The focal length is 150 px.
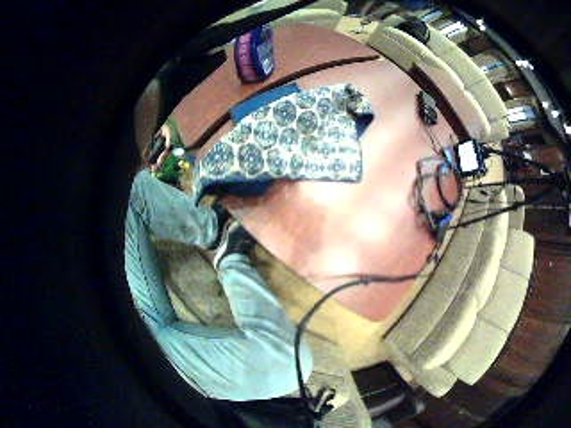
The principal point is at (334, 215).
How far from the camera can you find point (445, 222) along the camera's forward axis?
0.32 meters
